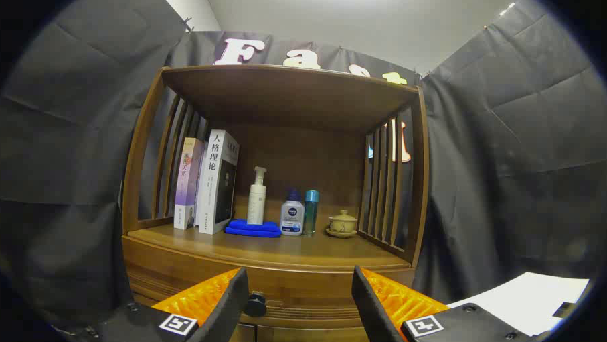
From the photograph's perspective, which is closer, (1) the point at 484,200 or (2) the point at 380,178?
(2) the point at 380,178

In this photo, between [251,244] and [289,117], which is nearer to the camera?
[251,244]

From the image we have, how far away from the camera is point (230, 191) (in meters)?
0.582

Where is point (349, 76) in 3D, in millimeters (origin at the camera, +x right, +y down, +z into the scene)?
(87, -212, 387)

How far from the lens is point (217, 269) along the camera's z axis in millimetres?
292

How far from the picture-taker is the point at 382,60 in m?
1.557

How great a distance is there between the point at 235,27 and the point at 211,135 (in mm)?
1992

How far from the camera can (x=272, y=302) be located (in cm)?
28.9

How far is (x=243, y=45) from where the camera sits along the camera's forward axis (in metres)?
1.224

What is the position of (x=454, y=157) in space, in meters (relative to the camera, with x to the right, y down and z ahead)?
(0.867, -0.102, 1.051)

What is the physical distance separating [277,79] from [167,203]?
0.411 m

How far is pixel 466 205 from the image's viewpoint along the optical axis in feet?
2.889

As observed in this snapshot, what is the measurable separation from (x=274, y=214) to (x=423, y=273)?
3.055 feet

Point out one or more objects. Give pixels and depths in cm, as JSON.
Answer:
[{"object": "countertop", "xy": [274, 252], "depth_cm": 37.3}, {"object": "lidded cup", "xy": [342, 223], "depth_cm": 57.1}, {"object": "blue cloth", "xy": [253, 228], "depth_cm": 49.9}, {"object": "drawer", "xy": [301, 282], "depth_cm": 29.7}, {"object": "pump bottle", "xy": [257, 196], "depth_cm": 56.7}, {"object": "cabinet", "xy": [274, 309], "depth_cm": 28.4}]

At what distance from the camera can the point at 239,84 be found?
43.7 cm

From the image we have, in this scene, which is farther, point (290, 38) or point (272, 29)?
point (272, 29)

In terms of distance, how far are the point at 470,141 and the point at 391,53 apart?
1.276 meters

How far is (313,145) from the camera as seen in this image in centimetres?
71.3
